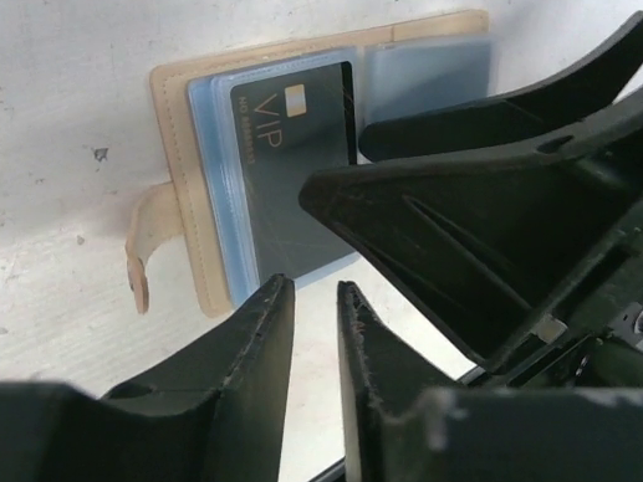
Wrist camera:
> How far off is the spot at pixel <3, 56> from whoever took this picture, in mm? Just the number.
155
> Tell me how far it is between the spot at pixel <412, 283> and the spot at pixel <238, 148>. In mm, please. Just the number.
82
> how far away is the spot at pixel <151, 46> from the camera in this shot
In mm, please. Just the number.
176
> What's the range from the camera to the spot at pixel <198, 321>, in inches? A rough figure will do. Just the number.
9
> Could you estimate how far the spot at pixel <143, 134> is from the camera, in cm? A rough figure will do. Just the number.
19
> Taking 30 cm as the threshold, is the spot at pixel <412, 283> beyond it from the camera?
No.
